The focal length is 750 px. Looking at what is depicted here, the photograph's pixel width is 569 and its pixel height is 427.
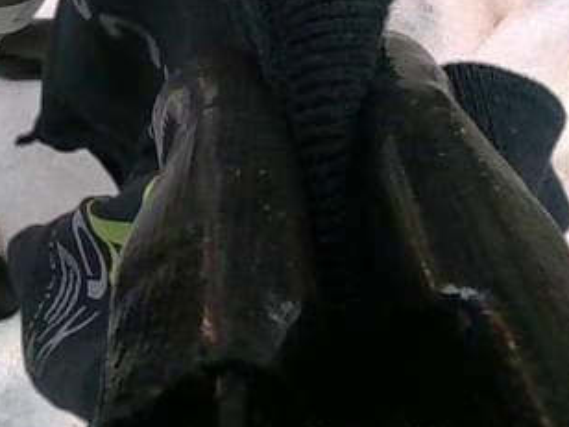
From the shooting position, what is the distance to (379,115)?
6.8 centimetres

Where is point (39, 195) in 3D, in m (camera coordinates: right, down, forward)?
(-0.272, -0.021, 0.809)

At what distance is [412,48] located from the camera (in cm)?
7.8

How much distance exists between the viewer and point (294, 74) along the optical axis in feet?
0.23

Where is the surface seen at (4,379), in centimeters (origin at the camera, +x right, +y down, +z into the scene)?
(-29.9, 17.6, 79.7)

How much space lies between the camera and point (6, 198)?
803 millimetres

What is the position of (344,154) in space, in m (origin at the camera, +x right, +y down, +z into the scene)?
(0.005, -0.006, 0.070)

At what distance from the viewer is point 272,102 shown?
0.07 metres

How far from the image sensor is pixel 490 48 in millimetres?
957

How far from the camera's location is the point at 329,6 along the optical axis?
0.230ft

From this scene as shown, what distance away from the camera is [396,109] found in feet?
0.22

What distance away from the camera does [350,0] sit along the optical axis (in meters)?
0.07
